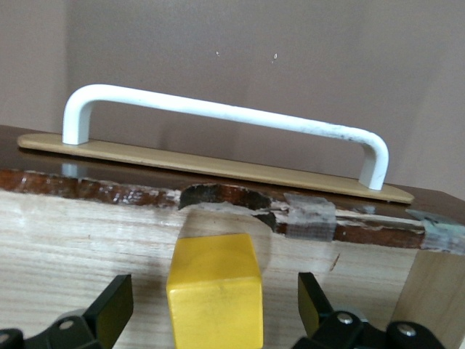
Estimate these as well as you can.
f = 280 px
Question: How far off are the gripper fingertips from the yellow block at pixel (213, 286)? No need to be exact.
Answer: 1 inch.

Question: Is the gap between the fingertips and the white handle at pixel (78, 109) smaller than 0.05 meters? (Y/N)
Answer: N.

